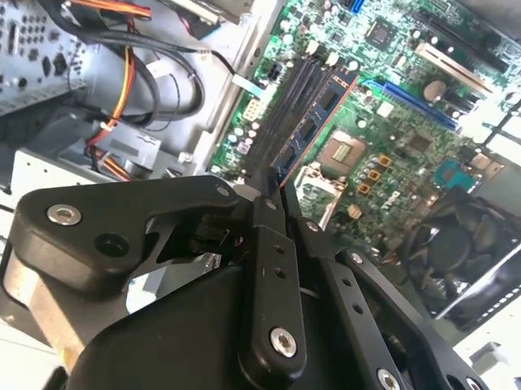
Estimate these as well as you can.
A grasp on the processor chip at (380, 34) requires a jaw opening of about 0.022 m.
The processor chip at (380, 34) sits 0.285 m from the camera.
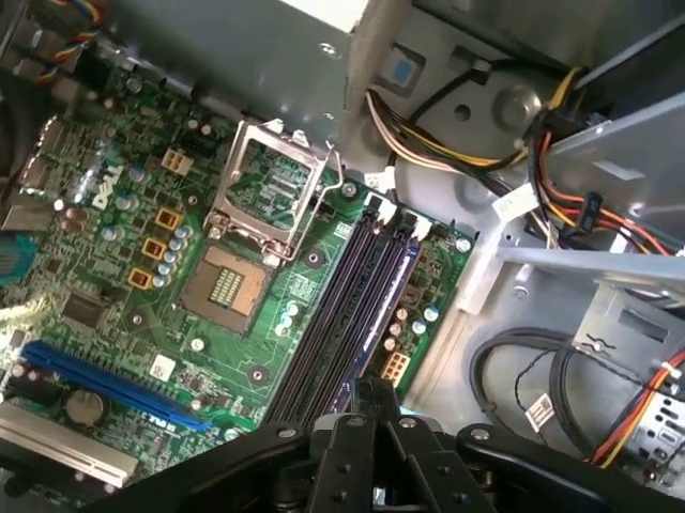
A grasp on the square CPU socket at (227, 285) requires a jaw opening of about 0.040 m.
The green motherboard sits 0.239 m from the camera.
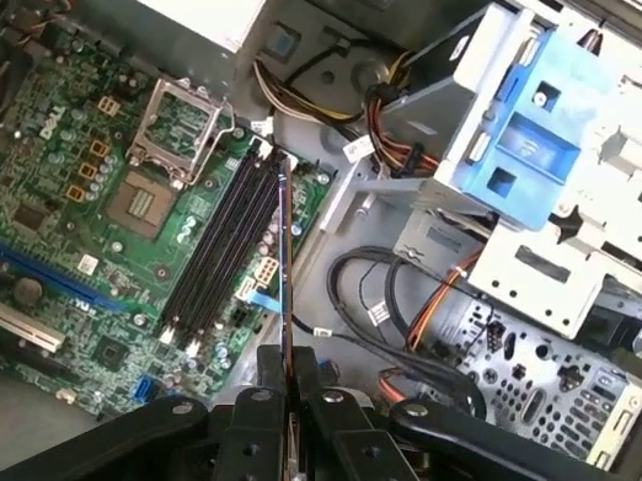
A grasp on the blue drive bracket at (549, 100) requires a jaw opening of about 0.044 m.
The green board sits 0.351 m from the camera.
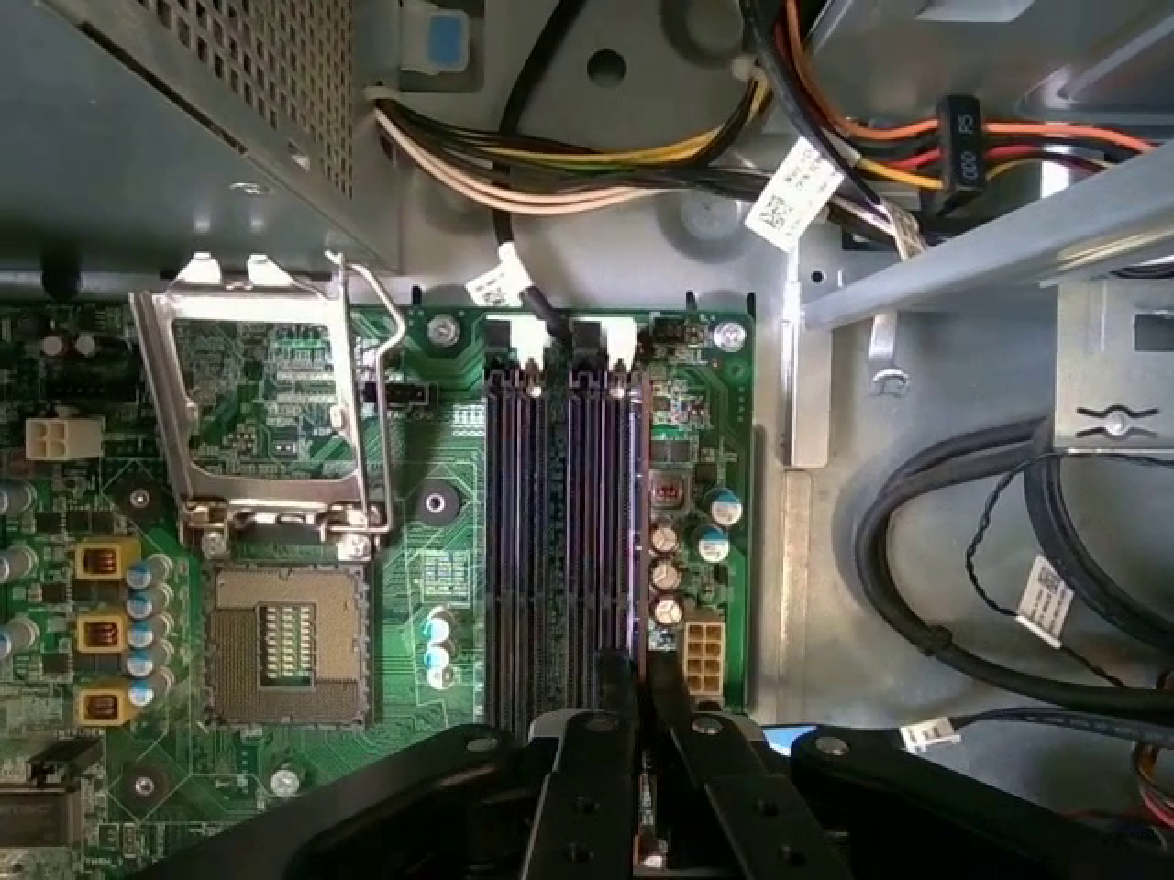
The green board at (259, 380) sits 0.180 m from the camera.
